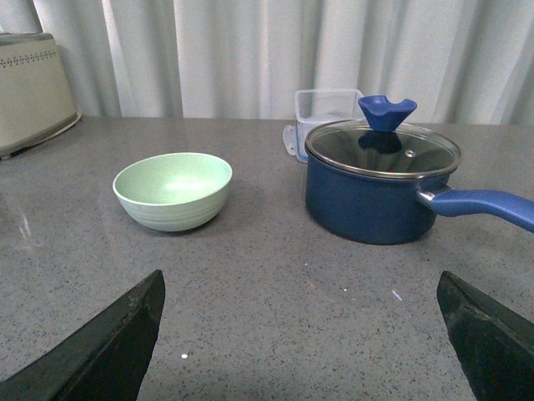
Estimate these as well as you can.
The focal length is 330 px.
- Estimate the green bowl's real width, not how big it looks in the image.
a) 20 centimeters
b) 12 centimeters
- b)
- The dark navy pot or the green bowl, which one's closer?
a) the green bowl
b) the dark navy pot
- b)
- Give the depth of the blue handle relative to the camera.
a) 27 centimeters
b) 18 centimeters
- a)
